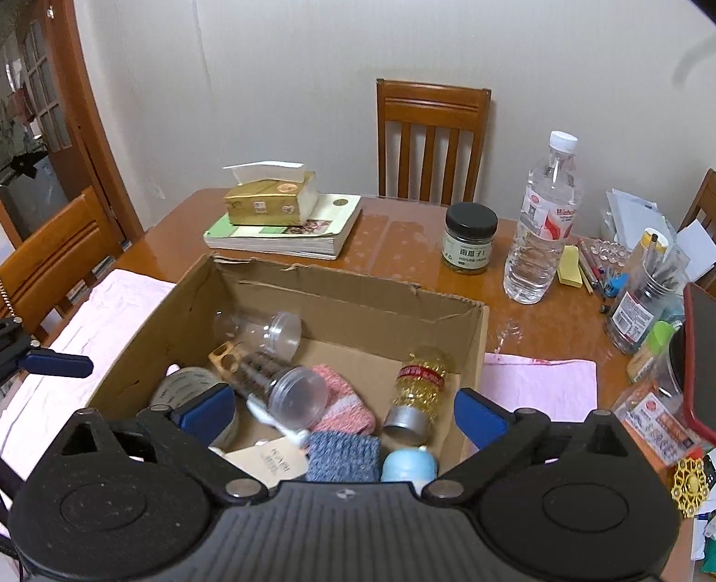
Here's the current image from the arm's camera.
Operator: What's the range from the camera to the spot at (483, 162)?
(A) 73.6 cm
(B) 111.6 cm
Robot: B
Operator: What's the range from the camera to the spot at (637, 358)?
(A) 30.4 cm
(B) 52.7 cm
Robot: A
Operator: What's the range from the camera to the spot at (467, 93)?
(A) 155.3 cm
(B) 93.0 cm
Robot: B
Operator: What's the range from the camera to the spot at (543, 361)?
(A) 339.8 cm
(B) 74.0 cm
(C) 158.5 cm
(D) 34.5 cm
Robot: D
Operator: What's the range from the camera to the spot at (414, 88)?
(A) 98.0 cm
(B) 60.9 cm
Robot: A
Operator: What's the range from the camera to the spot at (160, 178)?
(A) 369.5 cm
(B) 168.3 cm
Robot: B
